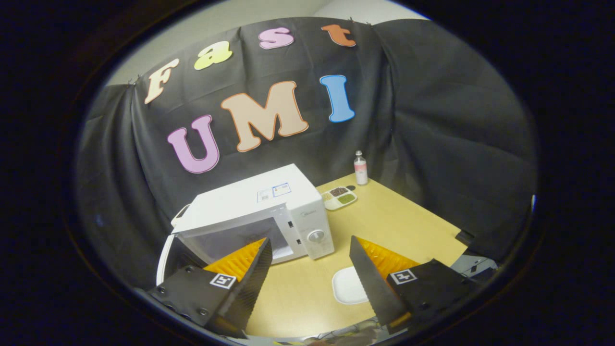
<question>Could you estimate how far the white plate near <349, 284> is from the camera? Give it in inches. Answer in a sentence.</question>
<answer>The distance between the lens and the white plate near <349, 284> is 11.9 inches.</answer>
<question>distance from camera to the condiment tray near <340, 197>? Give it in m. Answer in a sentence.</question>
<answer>The condiment tray near <340, 197> appears at a camera distance of 0.698 meters.</answer>
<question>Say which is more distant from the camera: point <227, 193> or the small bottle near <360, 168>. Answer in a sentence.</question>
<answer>Given point <227, 193> and the small bottle near <360, 168>, the farther one from the lens is the small bottle near <360, 168>.</answer>
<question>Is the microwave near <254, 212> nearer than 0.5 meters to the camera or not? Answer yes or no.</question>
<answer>yes</answer>
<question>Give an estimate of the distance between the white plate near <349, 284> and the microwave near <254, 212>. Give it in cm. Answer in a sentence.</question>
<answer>Going straight from the white plate near <349, 284> to the microwave near <254, 212> covers 33.1 centimeters.</answer>
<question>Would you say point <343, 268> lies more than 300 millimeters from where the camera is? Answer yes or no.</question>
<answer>yes</answer>
